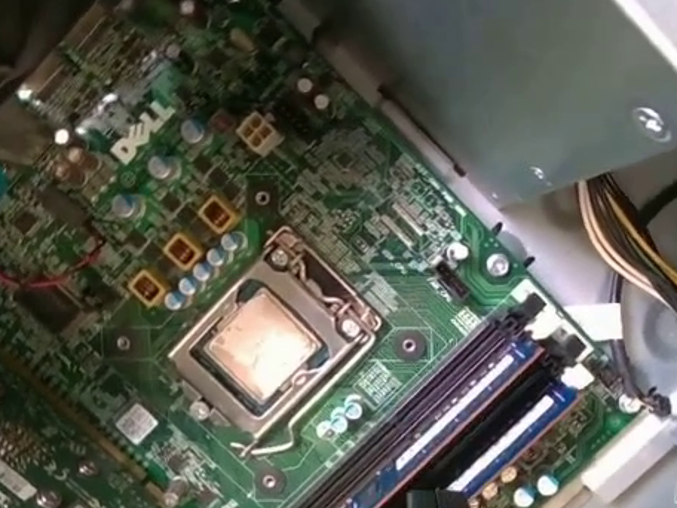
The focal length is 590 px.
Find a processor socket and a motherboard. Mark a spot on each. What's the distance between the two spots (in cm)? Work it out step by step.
Processor socket: at (290, 327), depth ≈ 21.1 cm
Motherboard: at (233, 312), depth ≈ 21.1 cm
Gap in the image plane ≈ 2.1 cm
Depth gap = 21.1 − 21.1 = 0.0 cm
Total distance = √(gap in the image plane² + depth gap²) = √(2.1² + 0.0²) = 2.1 cm
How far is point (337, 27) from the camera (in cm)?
19.7
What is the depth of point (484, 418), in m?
0.201
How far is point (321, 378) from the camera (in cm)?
21.5
